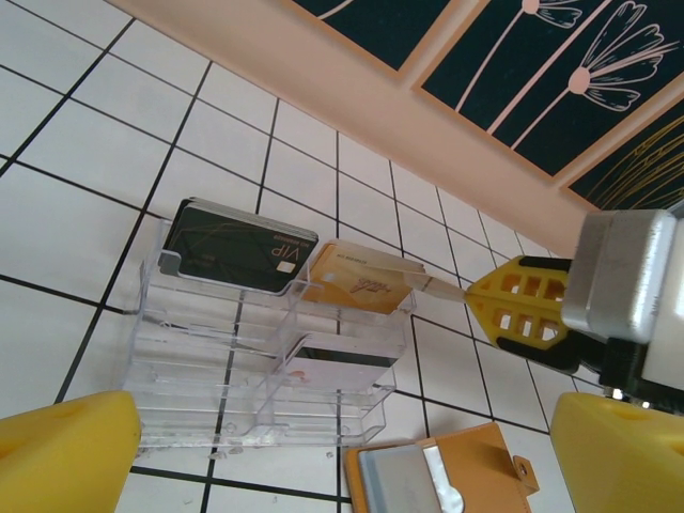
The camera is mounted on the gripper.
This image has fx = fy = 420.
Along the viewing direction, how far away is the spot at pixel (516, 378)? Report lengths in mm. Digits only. 525
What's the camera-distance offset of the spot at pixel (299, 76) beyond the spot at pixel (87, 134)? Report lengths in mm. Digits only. 228
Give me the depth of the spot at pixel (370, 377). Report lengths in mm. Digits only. 337
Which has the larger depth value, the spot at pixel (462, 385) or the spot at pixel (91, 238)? spot at pixel (462, 385)
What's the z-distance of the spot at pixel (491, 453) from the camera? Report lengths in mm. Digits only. 370
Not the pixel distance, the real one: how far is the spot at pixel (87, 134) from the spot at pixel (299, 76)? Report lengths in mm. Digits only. 321
